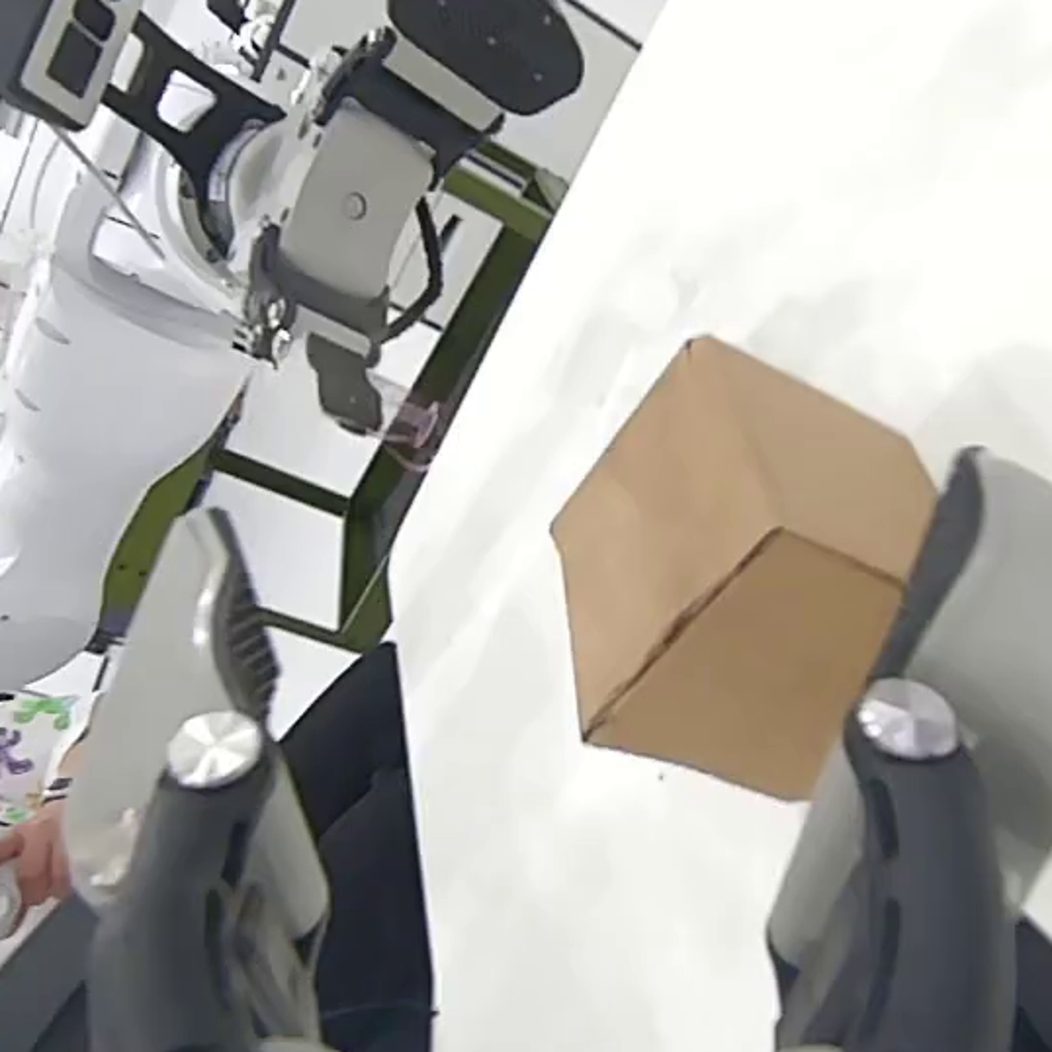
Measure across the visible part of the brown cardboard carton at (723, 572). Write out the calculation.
Physical span ≈ 11.0 cm
Edge pixels: (634, 751), (816, 389)
Span in pixels = sqrt((816 - 634)^2 + (751 - 389)^2) = 405 px
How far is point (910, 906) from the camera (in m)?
0.07
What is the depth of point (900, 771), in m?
0.08
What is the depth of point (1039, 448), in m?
0.24
